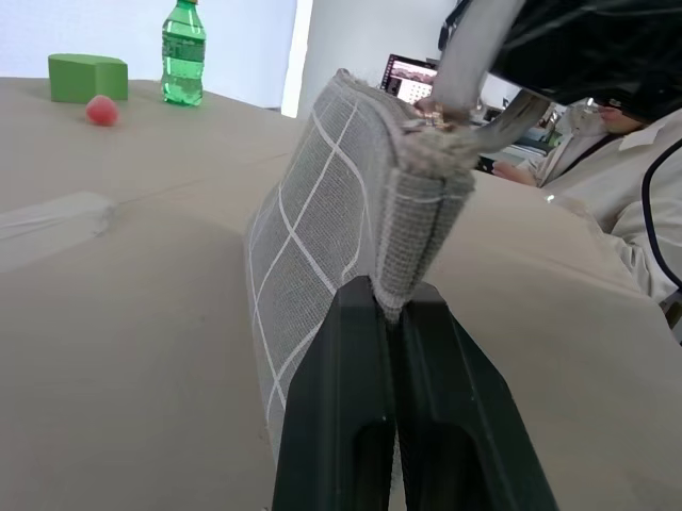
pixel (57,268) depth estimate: 9 in.
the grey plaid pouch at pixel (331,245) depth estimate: 5 in.
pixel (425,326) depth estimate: 3 in.
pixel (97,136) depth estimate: 17 in.
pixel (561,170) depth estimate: 40 in.
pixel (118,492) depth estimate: 5 in.
